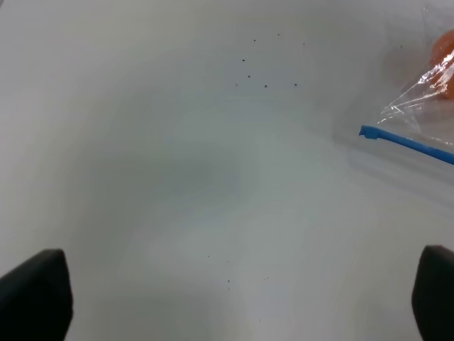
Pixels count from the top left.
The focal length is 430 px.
### Based on this wrist cam shot, is the blue strip seen at (369, 131) left of where the TCP is now? Answer yes or no.
no

### If I'm looking through this camera, how far away is the blue strip seen at (369, 131), in m?
0.45 m

